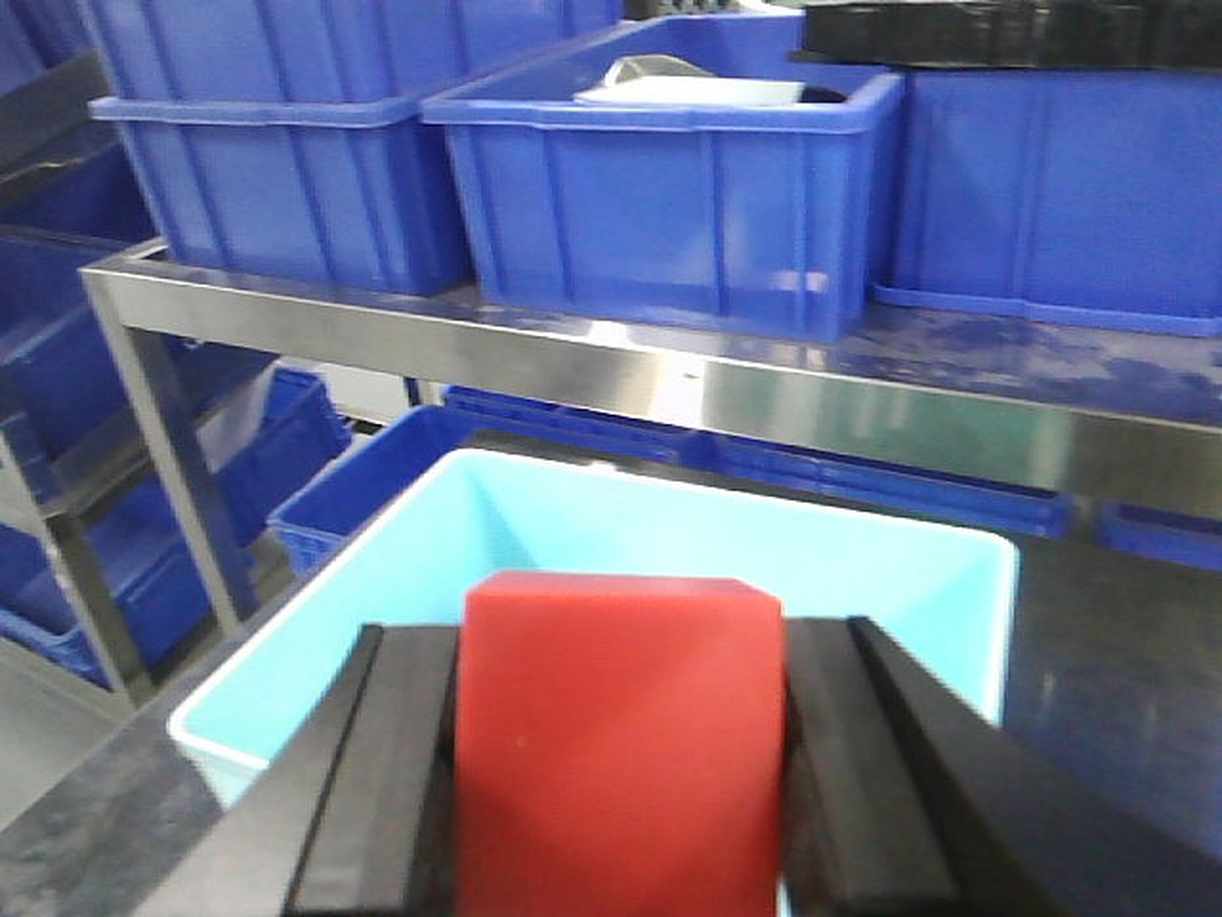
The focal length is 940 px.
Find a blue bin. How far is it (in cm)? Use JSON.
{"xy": [167, 48], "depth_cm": 82.3}
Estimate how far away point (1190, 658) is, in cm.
51.6
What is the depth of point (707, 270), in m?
0.703
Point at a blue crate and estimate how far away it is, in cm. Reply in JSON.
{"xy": [1062, 195], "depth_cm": 67.0}
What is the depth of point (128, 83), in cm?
86.6
